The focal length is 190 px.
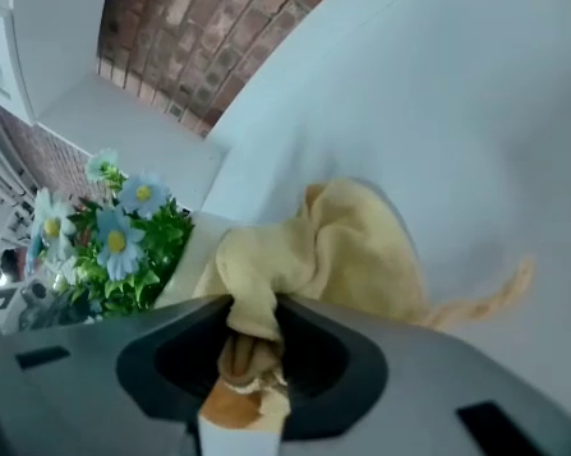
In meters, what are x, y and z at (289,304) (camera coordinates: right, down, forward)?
(0.003, 0.040, 0.099)

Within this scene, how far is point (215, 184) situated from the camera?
19.28 inches

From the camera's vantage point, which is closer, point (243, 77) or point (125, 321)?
point (125, 321)

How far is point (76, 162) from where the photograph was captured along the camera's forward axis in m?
0.80

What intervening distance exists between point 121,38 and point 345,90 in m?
0.64

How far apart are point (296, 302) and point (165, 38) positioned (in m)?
0.64

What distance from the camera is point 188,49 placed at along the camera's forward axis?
0.33 metres

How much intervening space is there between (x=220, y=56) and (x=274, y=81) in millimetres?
176

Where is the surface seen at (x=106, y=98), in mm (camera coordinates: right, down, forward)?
(-484, -347, 317)

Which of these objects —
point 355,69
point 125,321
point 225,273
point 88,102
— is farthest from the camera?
point 88,102

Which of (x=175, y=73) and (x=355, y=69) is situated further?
(x=175, y=73)

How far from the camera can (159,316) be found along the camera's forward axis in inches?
2.70

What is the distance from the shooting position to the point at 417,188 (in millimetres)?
113

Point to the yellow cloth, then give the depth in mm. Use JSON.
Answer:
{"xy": [348, 252], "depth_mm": 137}

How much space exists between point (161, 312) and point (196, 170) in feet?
1.68

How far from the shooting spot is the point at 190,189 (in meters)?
0.48

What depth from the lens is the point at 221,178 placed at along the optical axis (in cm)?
46.9

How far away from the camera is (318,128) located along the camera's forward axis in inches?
8.76
